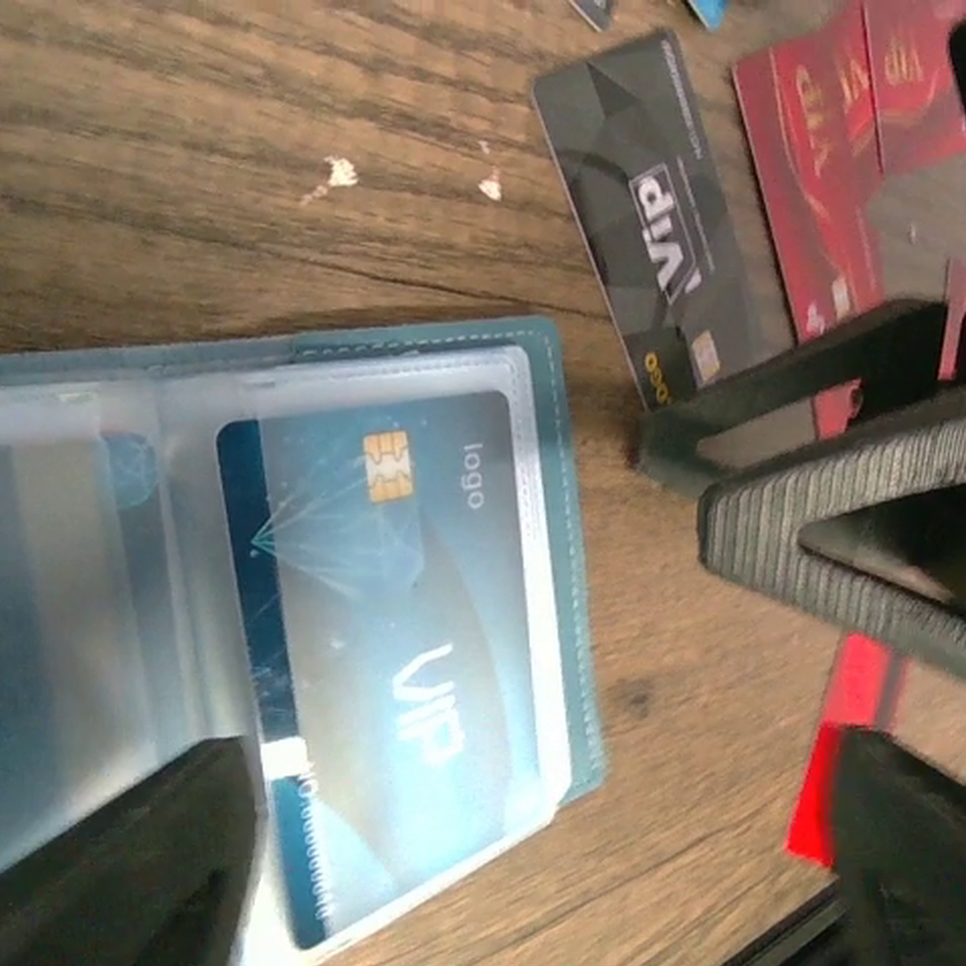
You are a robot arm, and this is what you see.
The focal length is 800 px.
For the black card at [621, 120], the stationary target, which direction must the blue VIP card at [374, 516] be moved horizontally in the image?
Right.
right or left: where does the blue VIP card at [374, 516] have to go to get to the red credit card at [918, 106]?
Right.
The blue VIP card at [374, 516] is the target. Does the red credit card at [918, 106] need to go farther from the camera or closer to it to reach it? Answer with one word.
Closer.
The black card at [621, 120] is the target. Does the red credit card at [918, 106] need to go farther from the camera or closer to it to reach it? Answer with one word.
Closer.
